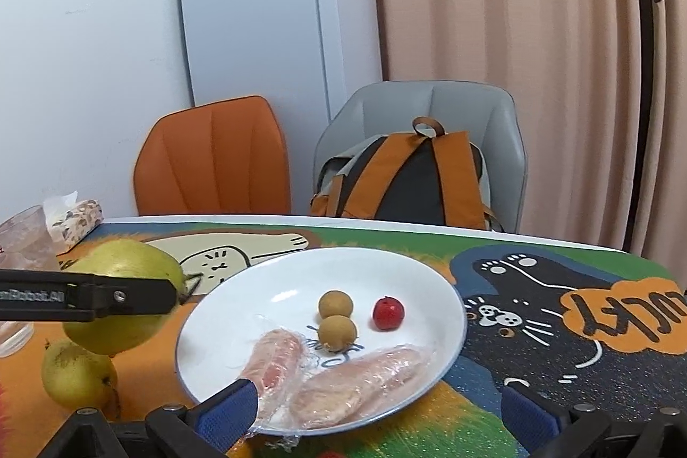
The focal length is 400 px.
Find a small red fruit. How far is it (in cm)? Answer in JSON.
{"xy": [389, 312], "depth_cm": 30.3}
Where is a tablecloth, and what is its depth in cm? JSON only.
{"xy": [604, 390], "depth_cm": 24.3}
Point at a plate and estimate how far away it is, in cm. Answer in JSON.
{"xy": [419, 278], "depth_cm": 32.1}
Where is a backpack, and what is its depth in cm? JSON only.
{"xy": [409, 183], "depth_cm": 71.8}
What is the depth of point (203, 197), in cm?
108.9
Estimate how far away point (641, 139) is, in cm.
118.0
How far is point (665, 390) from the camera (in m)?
0.231
